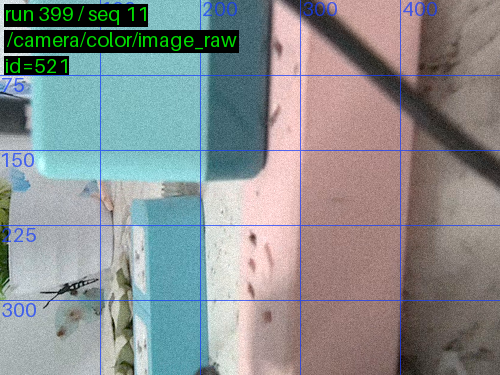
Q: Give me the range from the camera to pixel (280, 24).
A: That's 7.7 cm.
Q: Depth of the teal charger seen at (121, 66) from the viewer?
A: About 7.5 cm.
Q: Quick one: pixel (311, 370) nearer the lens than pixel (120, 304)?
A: yes
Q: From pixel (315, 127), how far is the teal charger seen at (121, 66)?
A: approx 3.7 cm
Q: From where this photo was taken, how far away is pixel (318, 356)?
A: I'd say 8.1 cm.
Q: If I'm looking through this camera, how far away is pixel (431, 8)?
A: Approximately 8.3 cm.
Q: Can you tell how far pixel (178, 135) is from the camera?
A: I'd estimate 7.8 cm.
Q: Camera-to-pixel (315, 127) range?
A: Close to 7.3 cm.
